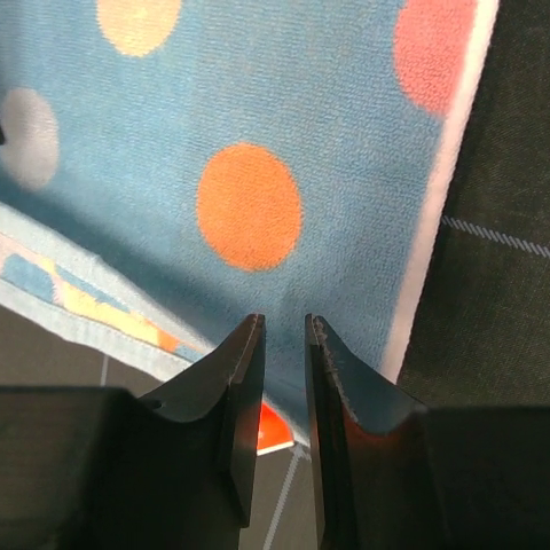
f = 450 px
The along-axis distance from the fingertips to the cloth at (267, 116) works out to 59mm.
